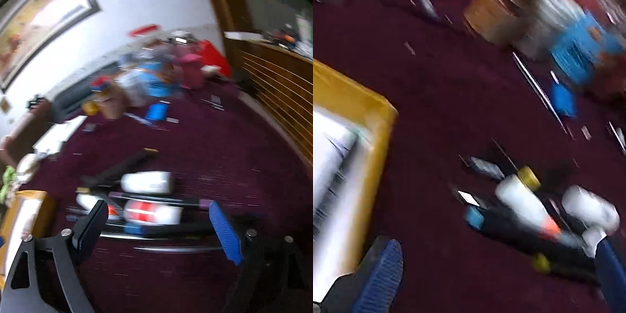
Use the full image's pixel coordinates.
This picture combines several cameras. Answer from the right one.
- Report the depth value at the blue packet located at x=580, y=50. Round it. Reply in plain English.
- The image puts the blue packet located at x=580, y=50 at a depth of 0.53 metres.
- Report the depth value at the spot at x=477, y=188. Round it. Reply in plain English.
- The image puts the spot at x=477, y=188 at a depth of 0.32 metres.
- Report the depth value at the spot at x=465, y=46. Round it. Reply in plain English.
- The image puts the spot at x=465, y=46 at a depth of 0.47 metres.
